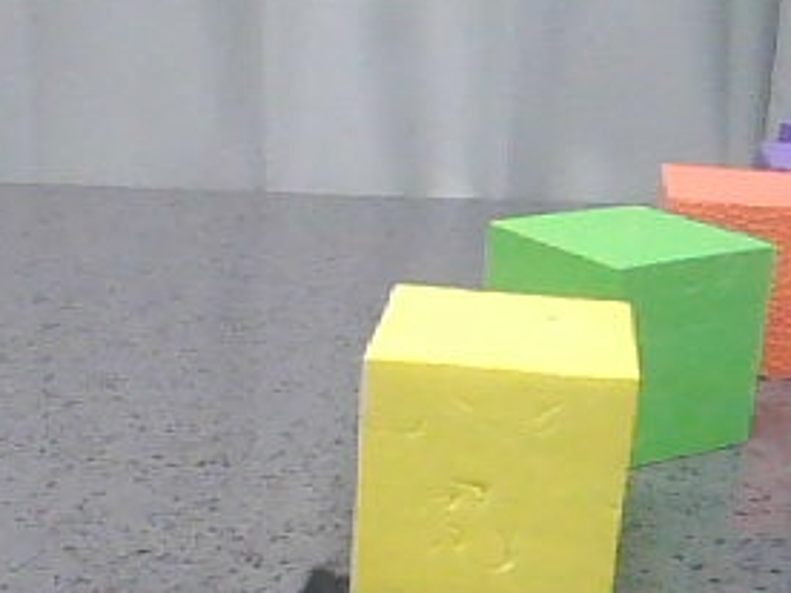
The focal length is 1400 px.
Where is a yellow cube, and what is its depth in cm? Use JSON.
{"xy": [497, 399], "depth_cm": 30.5}
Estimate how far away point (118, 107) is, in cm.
73.5
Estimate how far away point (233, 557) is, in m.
0.35
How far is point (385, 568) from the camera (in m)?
0.33
